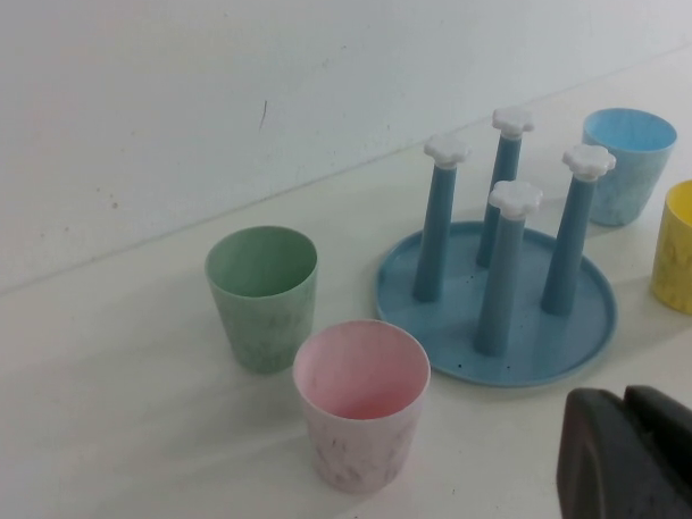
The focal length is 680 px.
pixel (374, 459) vs pixel (102, 454) nearer camera ... Pixel (374, 459).
farther object (pixel (473, 203) | pixel (690, 190)) ... Pixel (473, 203).
pixel (513, 362) camera range ... 0.51 m.
measured distance pixel (172, 488) to pixel (473, 203) ... 0.39 m.
foreground pick, pixel (255, 123) vs pixel (172, 488) ... Pixel (172, 488).
